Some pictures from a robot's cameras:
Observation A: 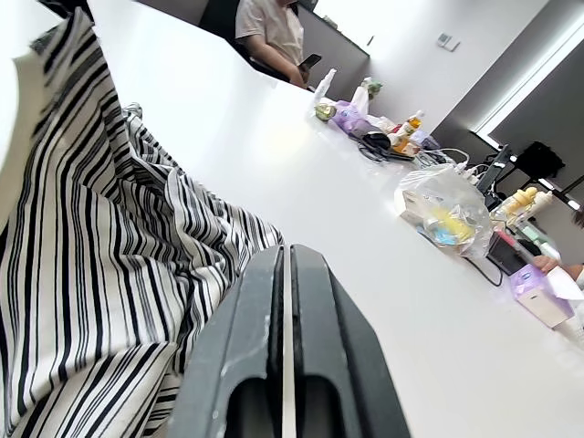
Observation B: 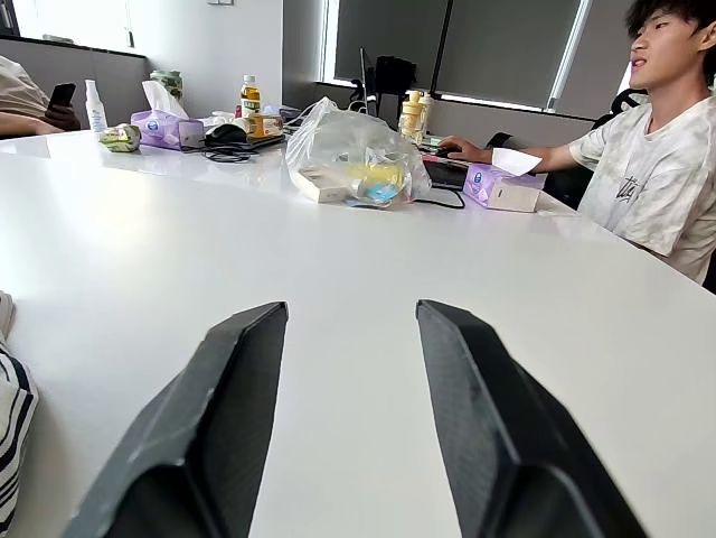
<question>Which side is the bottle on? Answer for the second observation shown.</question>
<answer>left</answer>
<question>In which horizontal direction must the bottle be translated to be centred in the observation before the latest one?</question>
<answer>left</answer>
